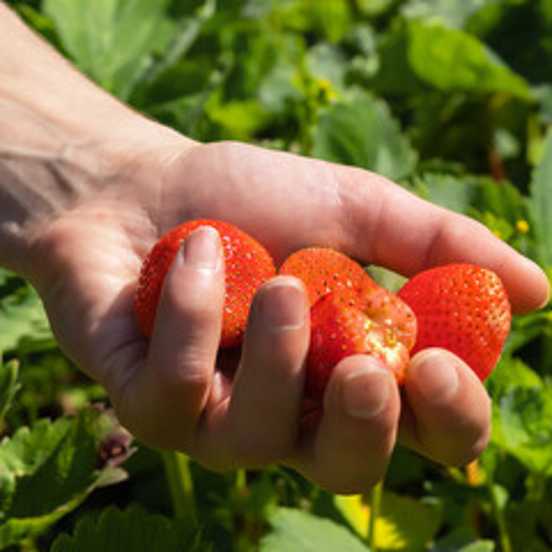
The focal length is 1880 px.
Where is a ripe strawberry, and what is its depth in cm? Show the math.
Position in the image: (238, 277)
Edge pixels: (139, 284), (272, 270)
Apparent size = sqrt((272 - 139)^2 + (284 - 270)^2) = 134 px
Actual size ≈ 3.2 cm
Depth = focal length * actual size / apparent size = 1880 * 3.2 / 134 = 44.9 cm
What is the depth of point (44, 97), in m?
0.522
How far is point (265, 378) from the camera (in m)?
0.402
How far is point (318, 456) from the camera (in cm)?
41.2
